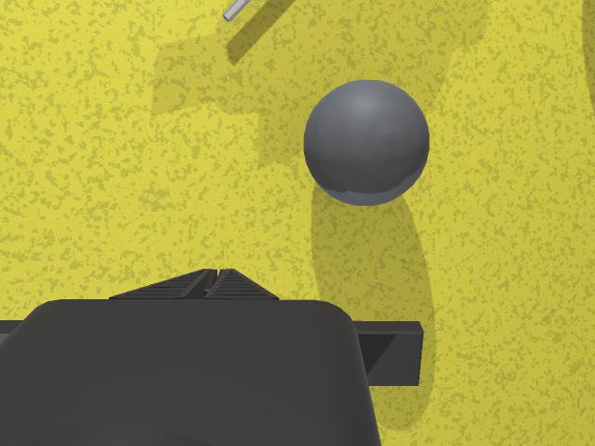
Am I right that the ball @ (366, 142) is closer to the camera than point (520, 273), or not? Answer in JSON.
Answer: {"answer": true}
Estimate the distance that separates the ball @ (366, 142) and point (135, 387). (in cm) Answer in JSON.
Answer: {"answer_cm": 11.1}
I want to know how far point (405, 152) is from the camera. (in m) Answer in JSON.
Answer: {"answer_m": 0.176}
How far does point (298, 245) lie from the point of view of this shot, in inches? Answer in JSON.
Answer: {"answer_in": 8.5}
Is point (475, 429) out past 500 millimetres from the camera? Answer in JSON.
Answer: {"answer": false}
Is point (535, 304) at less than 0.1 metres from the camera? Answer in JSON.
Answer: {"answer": false}
